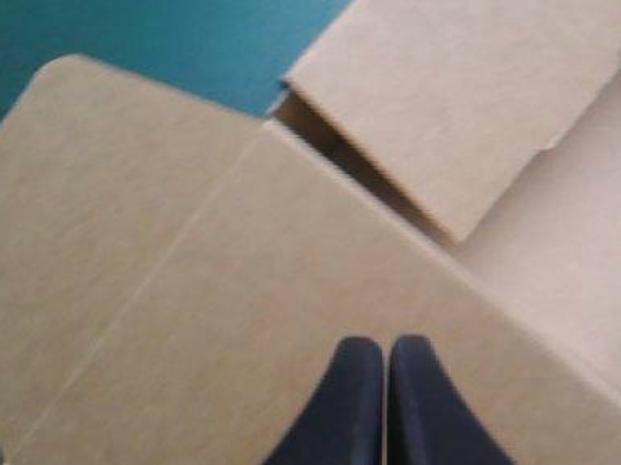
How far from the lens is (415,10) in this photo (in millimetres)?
315

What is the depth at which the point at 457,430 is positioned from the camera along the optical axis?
92 mm

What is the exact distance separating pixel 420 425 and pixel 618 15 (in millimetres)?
307

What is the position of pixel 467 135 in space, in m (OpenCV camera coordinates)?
(0.065, -0.040, 0.327)

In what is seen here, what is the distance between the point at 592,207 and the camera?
396 mm

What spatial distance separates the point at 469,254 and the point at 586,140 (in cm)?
8.9

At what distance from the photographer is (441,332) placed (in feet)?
0.88

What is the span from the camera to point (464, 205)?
13.00 inches

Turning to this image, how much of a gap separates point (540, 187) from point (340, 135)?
106 millimetres

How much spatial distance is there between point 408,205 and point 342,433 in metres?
0.32

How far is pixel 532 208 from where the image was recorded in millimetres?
398

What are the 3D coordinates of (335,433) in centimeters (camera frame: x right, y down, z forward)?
(0.3, 2.2, 9.1)

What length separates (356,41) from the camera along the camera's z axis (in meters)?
0.31

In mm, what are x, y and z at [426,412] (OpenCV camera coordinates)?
(14, 21, 95)

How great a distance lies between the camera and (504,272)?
0.39m

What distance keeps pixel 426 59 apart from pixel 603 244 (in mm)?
143

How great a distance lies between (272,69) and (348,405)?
1.171 ft

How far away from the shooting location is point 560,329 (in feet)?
1.24
